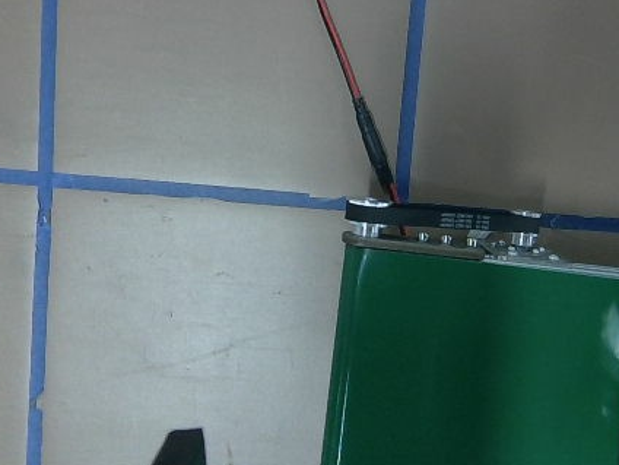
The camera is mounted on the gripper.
**How far off is the spot at pixel (464, 334) from whoever took this picture? In millimetres, please.**
about 393 mm

**Give me the difference in range between the spot at pixel (216, 456) and the spot at pixel (467, 236), the first being farther. In millimetres, please.**
about 86 mm

**I want to know how far the spot at pixel (250, 426) is from the camera. In millimetres, please.**
about 483 mm

**Find the depth of the spot at pixel (91, 334). In millimetres, please.**
about 479 mm

**In this picture, how far from the camera is the spot at pixel (501, 94)? In millimetres, please.**
about 440 mm

**How far is the spot at pixel (219, 303) from where the picture was taken? In millimetres, please.**
about 471 mm

**Give me the direct distance from the spot at pixel (250, 426) to the spot at pixel (216, 456). In millimetres, please.**
about 33 mm

